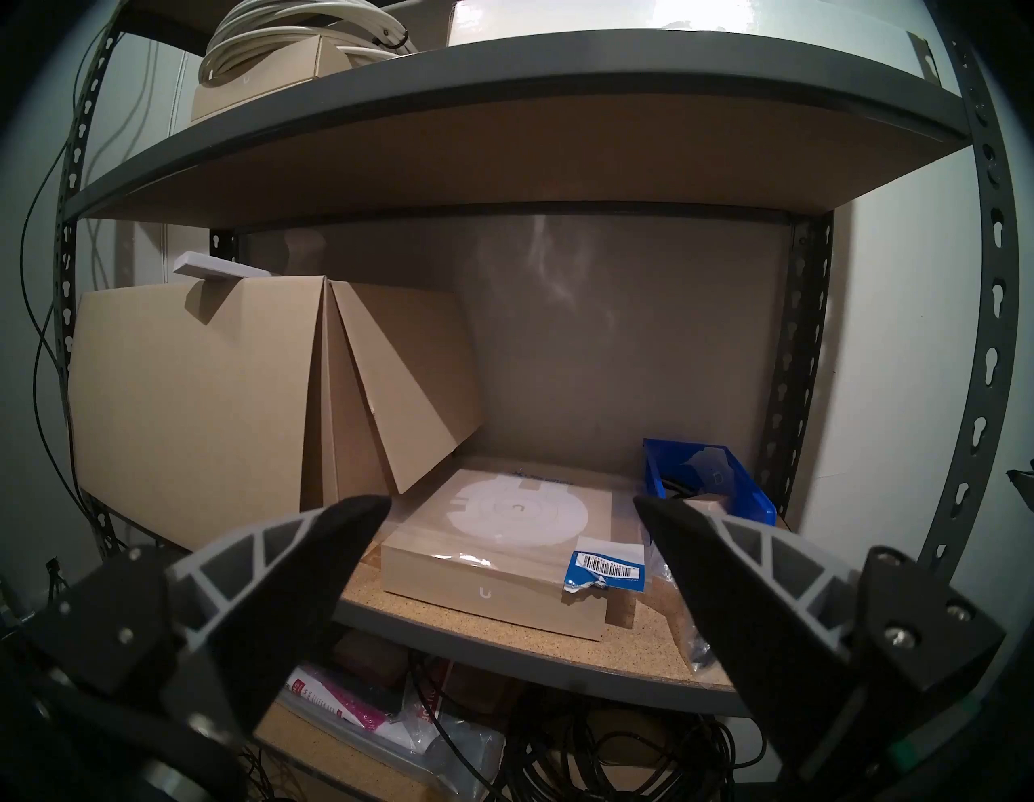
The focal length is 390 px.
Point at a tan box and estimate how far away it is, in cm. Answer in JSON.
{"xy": [314, 57], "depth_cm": 27.9}
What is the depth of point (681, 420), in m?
0.52
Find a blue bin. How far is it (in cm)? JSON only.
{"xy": [694, 466], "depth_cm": 46.5}
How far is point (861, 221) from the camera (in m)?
0.40
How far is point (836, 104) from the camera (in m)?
0.15
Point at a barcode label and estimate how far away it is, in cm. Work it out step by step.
Position in the image: (601, 566)
Opposite edges: (576, 559), (639, 576)
Apparent span = √((639 − 576)² + (576 − 559)²) = 65 px
Physical span ≈ 4.6 cm
Distance from the camera = focal length × physical span / apparent span = 390 × 4.6 / 65 = 27.6 cm
